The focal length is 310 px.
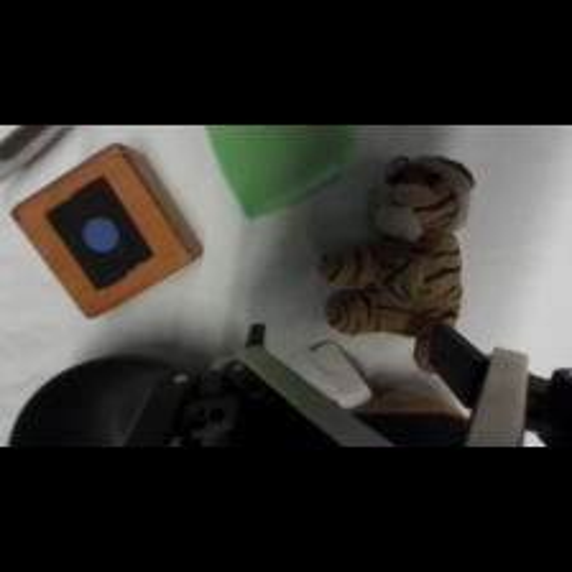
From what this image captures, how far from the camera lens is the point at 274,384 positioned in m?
0.094

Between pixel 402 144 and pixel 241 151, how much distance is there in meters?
0.121

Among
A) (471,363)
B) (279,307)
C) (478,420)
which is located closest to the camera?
(478,420)

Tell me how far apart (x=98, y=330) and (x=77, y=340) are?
20 millimetres

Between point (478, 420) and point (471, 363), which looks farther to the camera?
point (471, 363)

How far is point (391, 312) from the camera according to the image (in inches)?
8.79

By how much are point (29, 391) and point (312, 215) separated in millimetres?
281

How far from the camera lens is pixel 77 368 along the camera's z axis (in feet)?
0.639

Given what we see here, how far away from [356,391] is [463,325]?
0.361ft

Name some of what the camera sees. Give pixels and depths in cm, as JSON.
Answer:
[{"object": "bowl", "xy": [90, 402], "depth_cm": 24.4}, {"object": "brown block", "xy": [105, 231], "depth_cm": 20.7}, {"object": "tiger", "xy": [402, 261], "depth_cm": 20.9}]

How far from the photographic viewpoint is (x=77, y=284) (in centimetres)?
21.3

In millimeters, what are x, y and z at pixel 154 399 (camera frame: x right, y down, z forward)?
(-39, 32, 91)

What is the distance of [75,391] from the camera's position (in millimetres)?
224

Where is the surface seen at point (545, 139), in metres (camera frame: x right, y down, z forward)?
(0.196, -0.115, 0.235)

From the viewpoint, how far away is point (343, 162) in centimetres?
18.2

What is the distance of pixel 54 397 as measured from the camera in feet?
0.695

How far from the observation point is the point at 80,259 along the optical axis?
0.688ft

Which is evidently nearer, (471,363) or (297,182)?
(471,363)
